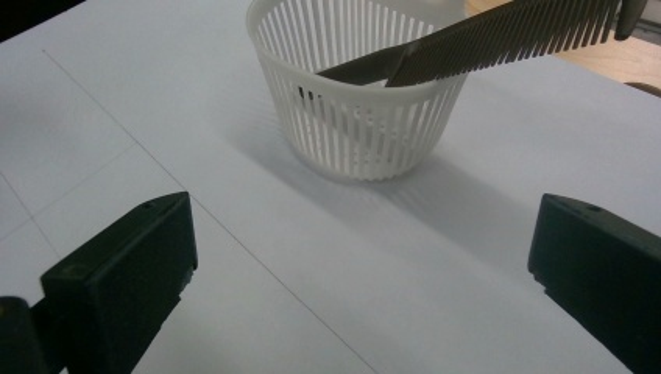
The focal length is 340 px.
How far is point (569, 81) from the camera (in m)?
0.284
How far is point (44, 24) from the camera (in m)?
0.387
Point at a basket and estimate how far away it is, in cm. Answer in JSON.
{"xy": [364, 130], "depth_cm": 19.2}
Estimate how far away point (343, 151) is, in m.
0.216
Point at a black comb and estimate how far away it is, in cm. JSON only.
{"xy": [526, 28], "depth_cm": 14.4}
